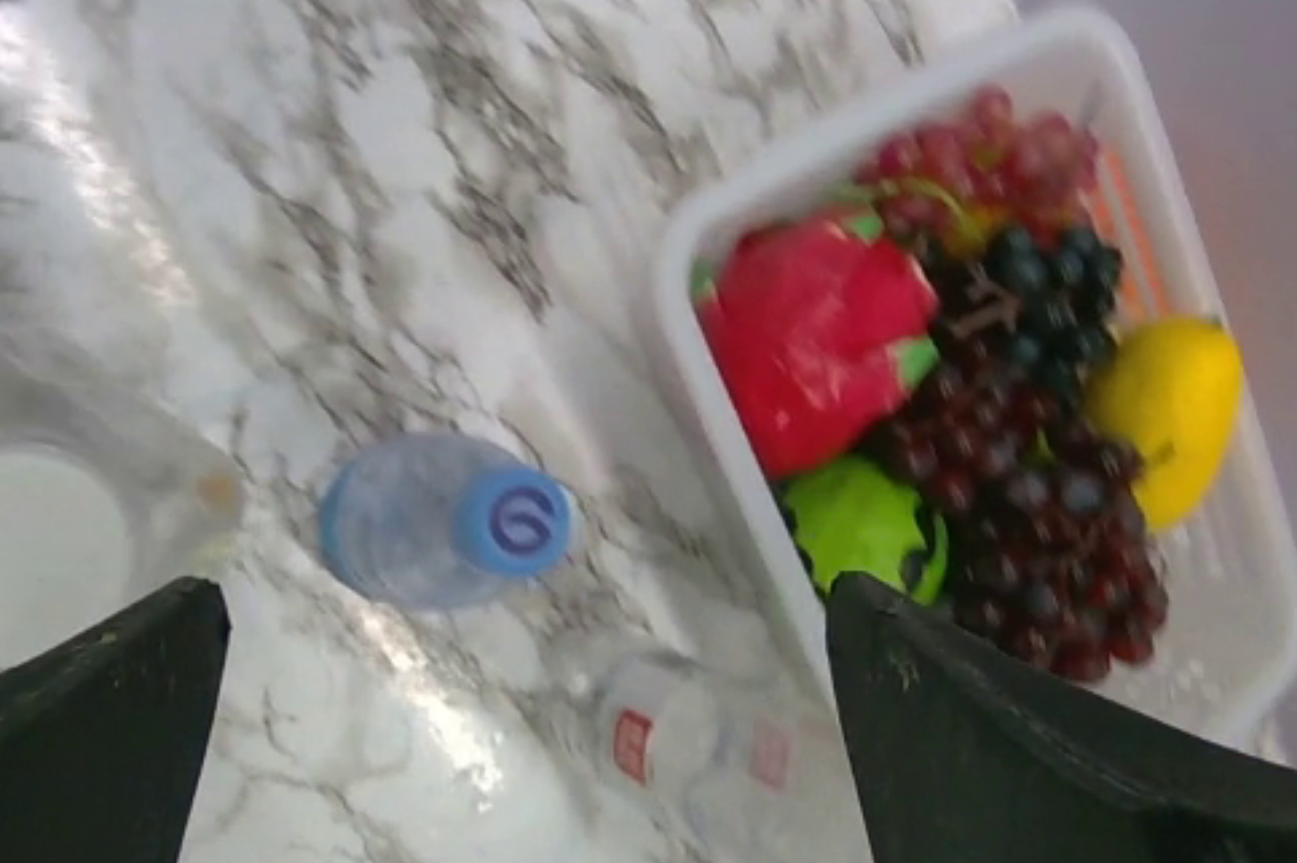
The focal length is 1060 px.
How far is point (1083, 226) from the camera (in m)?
0.458
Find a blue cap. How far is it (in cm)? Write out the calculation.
Position in the image: (513, 513)
Edge pixels: (454, 522), (569, 522)
Span in pixels = 569 − 454 = 115 px
Physical span ≈ 3.2 cm
Distance = focal length × physical span / span in pixels = 1060 × 3.2 / 115 = 29.5 cm
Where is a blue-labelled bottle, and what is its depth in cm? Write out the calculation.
Position in the image: (435, 521)
Edge pixels: (444, 435), (444, 607)
Span in pixels = 607 − 435 = 172 px
Physical span ≈ 5.5 cm
Distance = focal length × physical span / span in pixels = 1060 × 5.5 / 172 = 33.9 cm
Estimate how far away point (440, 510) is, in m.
0.307
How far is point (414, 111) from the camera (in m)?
0.440
